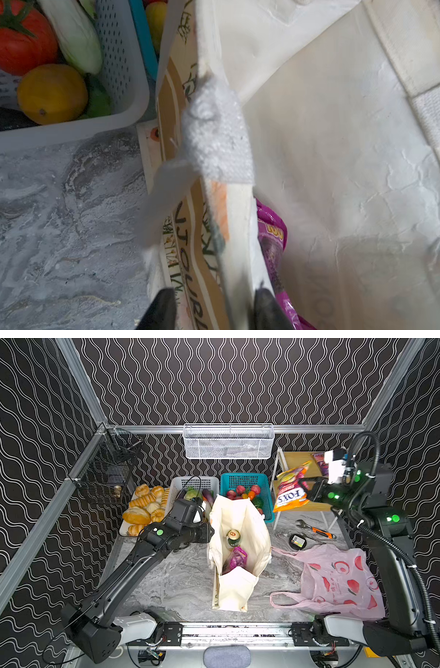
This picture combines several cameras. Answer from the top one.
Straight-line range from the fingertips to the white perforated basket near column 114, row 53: 0.284 meters.
